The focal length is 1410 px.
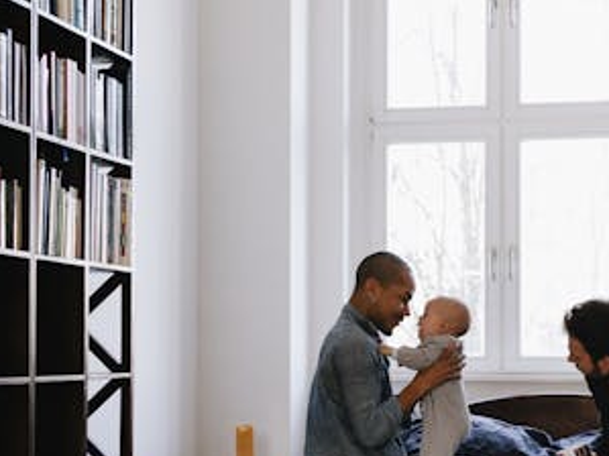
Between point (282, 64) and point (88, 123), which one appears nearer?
point (88, 123)

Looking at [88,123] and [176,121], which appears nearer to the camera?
[88,123]

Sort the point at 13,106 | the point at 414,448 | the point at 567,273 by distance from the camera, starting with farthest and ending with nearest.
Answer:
the point at 567,273, the point at 414,448, the point at 13,106

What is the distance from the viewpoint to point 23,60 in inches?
153

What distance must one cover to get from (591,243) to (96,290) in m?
2.62

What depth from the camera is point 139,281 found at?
5633mm

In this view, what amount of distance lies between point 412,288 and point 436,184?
2.45 meters

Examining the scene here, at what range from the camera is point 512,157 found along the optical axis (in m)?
6.67

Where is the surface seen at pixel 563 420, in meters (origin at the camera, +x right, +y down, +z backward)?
(1.14, 0.85, -6.17)

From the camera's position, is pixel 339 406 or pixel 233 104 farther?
pixel 233 104

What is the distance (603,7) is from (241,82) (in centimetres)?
174

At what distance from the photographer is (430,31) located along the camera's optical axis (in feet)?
22.4

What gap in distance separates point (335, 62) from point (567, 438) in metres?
2.07

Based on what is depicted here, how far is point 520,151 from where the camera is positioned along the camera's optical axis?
6.67m

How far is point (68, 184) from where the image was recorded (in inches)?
169

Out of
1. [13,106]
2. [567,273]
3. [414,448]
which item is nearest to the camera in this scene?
[13,106]

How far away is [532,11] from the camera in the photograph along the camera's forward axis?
22.0ft

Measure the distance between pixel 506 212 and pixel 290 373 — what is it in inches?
51.9

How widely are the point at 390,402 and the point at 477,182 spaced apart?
2.64 metres

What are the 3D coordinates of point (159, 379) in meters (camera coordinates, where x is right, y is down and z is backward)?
(-0.61, 0.64, -5.87)

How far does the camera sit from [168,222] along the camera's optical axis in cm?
602

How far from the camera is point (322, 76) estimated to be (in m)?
6.69

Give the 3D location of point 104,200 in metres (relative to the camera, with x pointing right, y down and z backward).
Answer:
(-0.63, -0.09, -4.44)
